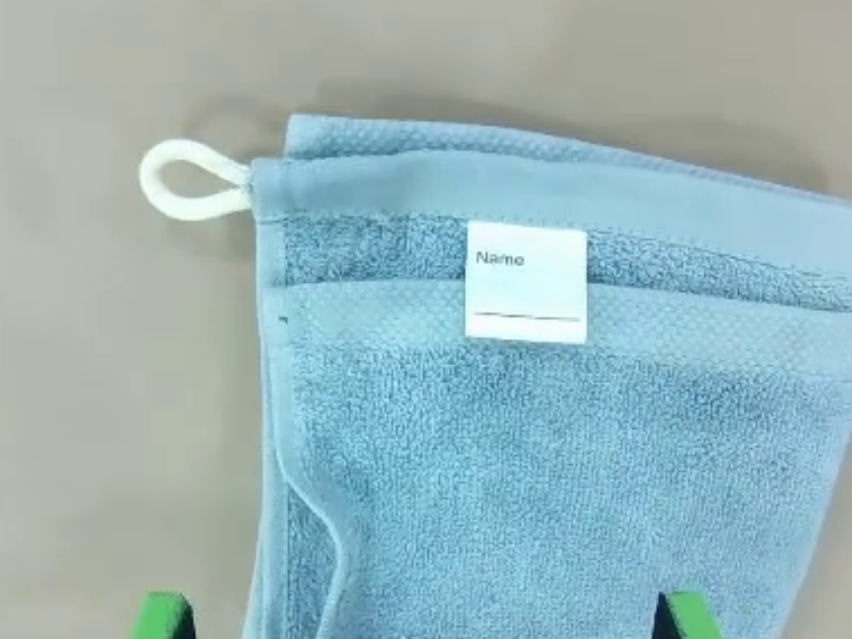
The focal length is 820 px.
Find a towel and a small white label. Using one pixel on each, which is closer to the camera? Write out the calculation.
Towel: pixel (482, 507), depth ≈ 22.2 cm
Small white label: pixel (522, 268), depth ≈ 20.1 cm
Depths: 20.1 < 22.2
Closer: small white label
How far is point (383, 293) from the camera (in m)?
0.202
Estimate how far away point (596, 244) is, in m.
0.203
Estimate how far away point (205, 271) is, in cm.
22.9
